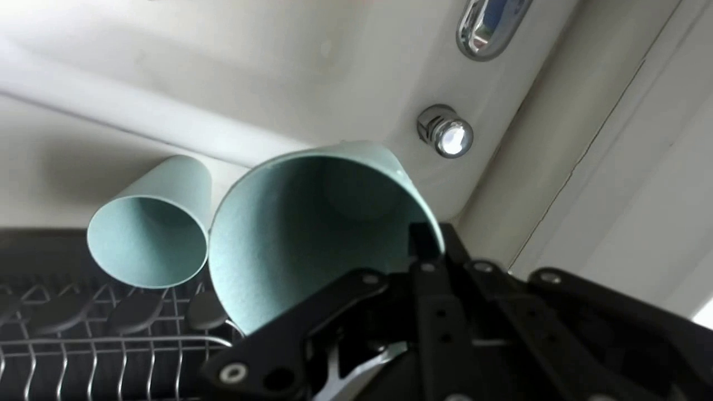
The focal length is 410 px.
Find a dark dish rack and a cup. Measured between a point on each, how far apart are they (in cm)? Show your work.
Dark dish rack: pixel (82, 362), depth ~ 46.7 cm
Cup: pixel (147, 230), depth ~ 38.3 cm
Difference in the image plane ~ 19.6 cm
Depth difference = 46.7 - 38.3 = 8.4 cm
Distance = sqrt(difference in the image plane**2 + depth difference**2) = sqrt(19.6**2 + 8.4**2) = 21.3 cm
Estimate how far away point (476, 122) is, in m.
0.449
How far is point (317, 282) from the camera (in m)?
0.194
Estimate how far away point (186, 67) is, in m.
0.381
